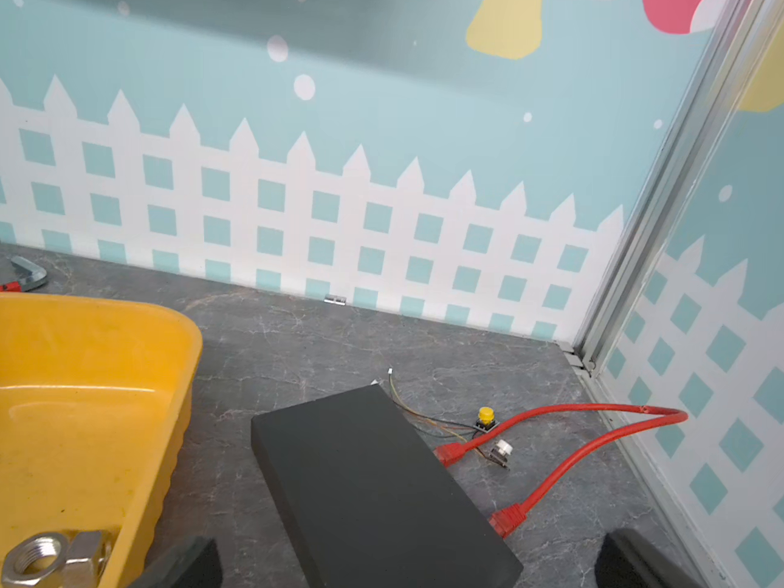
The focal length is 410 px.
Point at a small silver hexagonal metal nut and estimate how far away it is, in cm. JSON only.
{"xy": [34, 562], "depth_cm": 19.5}
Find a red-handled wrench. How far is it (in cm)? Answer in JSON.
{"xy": [34, 276], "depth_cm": 38.0}
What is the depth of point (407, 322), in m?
0.48
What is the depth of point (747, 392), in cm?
34.3
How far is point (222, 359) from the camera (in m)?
0.35
